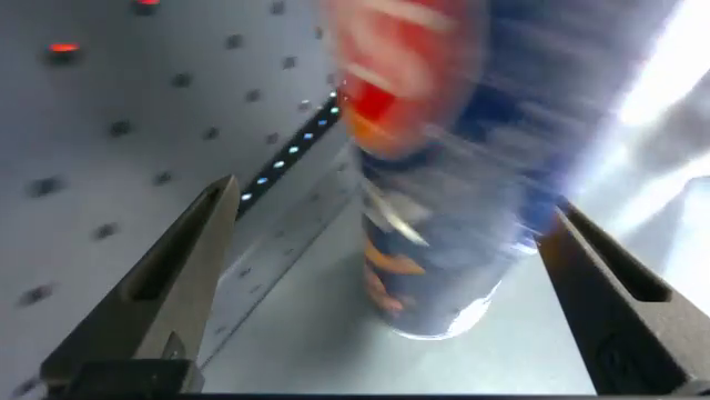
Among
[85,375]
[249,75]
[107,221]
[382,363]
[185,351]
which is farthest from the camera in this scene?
[382,363]

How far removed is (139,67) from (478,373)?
18.1 centimetres

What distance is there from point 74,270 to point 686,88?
0.397m

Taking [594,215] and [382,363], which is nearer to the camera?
[382,363]

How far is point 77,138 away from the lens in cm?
9.0

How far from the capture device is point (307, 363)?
175 millimetres

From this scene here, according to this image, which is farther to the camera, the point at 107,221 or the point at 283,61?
the point at 283,61

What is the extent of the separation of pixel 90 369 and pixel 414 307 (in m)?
0.110

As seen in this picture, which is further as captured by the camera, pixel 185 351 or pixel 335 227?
pixel 335 227

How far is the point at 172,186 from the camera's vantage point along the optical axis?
124 mm

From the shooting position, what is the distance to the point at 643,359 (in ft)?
0.235

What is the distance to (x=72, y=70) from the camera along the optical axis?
0.083 meters

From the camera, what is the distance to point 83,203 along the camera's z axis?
0.326ft

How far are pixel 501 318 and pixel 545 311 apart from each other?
0.023 meters

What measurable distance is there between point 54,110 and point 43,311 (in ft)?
0.195

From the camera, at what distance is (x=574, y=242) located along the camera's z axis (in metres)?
0.095

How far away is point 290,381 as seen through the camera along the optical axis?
171 millimetres

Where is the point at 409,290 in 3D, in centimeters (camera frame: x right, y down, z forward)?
(2.0, 3.0, 13.4)

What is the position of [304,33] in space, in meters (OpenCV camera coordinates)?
(-0.020, -0.068, 0.143)

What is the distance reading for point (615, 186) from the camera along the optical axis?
0.231 metres

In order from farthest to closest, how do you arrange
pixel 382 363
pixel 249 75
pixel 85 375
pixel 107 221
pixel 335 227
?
pixel 335 227 → pixel 382 363 → pixel 249 75 → pixel 107 221 → pixel 85 375

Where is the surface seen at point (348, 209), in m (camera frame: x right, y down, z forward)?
(-0.004, 0.001, 0.220)

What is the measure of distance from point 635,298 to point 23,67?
0.466 feet
